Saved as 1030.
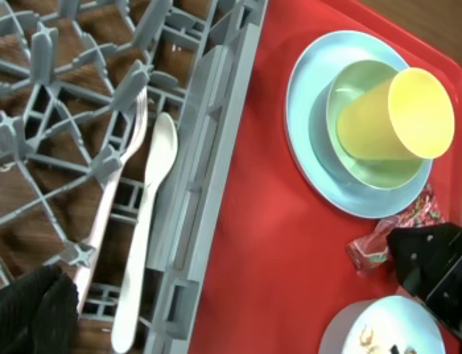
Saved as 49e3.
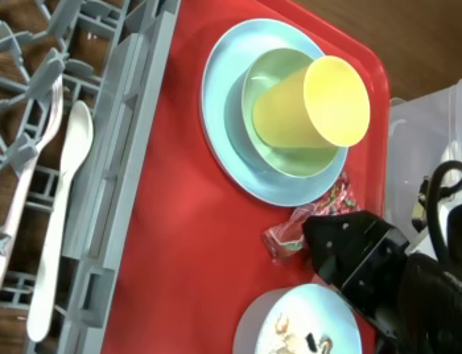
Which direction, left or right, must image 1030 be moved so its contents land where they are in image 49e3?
left
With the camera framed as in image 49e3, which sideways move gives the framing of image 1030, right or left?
left
